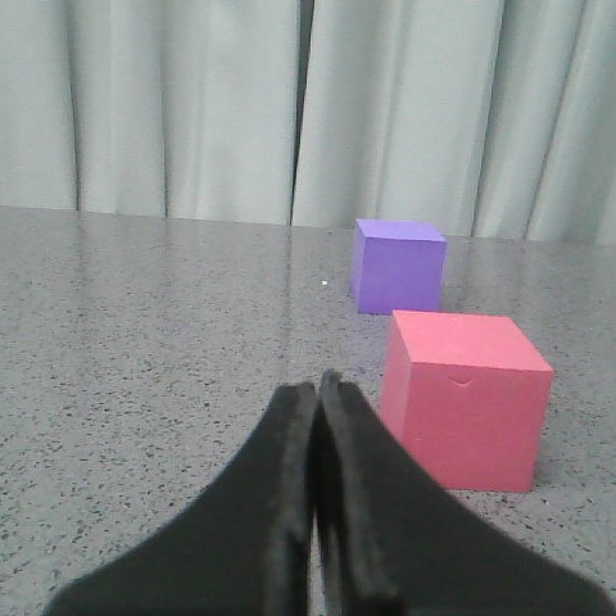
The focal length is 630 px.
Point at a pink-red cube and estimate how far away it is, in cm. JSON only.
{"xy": [466, 381], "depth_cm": 26.0}
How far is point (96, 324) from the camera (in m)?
0.421
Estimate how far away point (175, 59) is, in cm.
67.0
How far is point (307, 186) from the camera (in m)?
0.710
